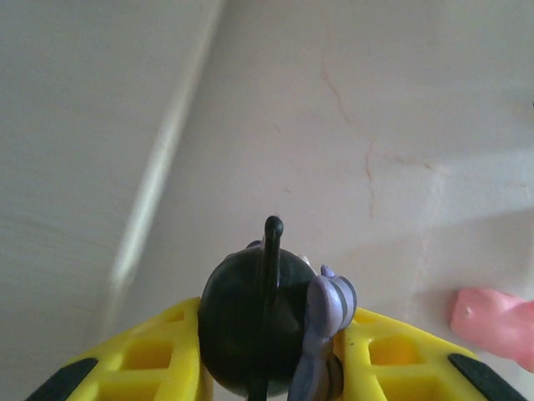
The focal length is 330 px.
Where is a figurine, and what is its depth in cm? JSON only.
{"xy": [492, 319], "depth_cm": 15.5}
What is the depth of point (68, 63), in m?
0.109
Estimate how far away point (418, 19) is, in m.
0.192
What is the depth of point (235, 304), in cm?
7.1
